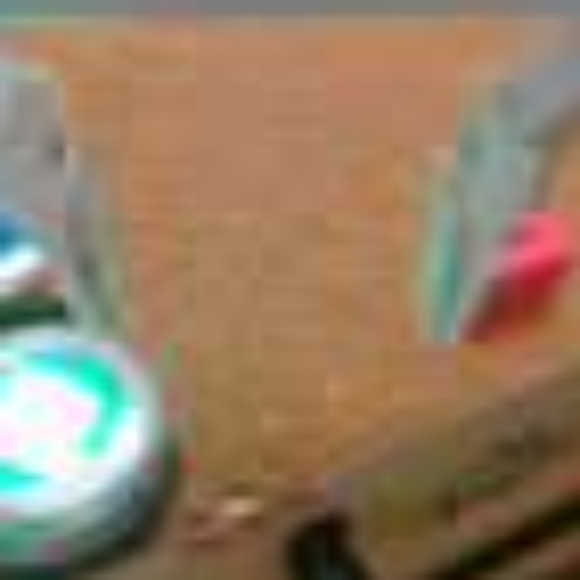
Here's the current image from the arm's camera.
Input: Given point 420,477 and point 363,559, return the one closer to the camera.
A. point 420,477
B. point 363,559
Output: A.
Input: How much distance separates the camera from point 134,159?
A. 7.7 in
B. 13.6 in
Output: B.
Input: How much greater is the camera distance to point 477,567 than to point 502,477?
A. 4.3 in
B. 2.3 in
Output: A.
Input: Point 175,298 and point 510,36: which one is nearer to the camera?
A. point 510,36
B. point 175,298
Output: B.
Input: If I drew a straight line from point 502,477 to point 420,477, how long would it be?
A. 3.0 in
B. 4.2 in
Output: A.
